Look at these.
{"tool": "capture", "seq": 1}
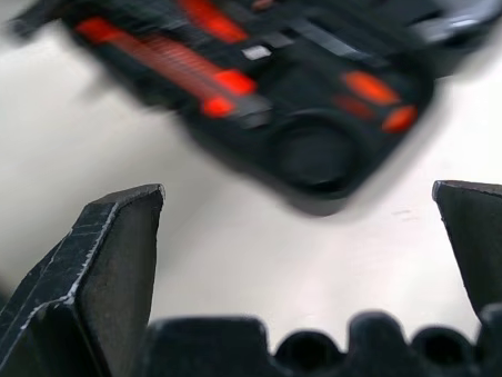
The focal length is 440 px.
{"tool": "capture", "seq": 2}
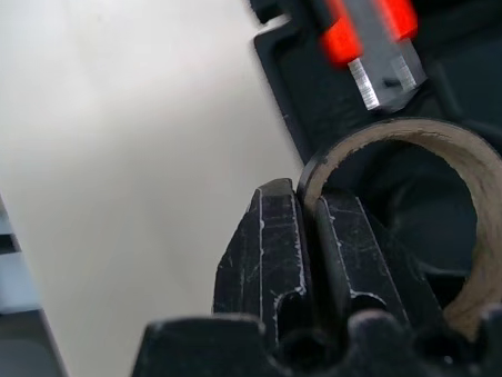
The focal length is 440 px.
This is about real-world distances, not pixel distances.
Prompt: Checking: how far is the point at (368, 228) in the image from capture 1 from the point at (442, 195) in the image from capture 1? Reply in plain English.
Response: 15.5cm

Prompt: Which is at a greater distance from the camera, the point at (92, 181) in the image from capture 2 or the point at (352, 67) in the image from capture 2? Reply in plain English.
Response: Probably the point at (92, 181) in the image from capture 2.

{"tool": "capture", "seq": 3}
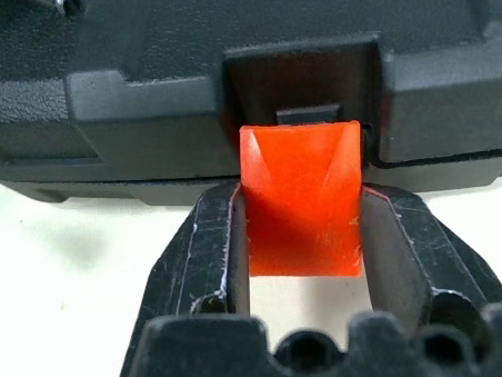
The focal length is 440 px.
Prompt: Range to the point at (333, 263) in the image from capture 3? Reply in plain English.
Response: I'd estimate 10.4cm.

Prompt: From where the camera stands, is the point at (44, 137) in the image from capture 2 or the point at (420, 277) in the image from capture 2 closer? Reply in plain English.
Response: The closer one is the point at (420, 277) in the image from capture 2.

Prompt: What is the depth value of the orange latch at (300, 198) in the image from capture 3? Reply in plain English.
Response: Around 10.1cm.

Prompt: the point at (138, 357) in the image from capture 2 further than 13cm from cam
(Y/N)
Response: N

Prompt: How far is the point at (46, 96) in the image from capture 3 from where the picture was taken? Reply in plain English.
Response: About 10.4cm.

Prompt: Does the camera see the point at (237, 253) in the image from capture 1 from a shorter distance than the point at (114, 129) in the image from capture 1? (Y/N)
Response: Y

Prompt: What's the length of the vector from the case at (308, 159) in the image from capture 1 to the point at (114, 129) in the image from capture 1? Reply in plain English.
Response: The distance is about 12.5cm.

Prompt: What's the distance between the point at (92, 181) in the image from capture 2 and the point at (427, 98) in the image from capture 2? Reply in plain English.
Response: Approximately 12.3cm.

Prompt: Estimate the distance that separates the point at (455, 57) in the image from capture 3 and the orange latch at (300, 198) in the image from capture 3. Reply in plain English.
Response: Looks like 4.4cm.

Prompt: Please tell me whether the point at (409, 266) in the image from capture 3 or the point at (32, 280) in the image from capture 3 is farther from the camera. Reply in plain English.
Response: Looks like the point at (32, 280) in the image from capture 3.

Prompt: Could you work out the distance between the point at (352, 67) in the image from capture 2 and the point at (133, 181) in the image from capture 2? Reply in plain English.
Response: approx 9.0cm

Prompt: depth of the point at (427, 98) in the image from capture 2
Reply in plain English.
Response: Depth: 12.5cm.

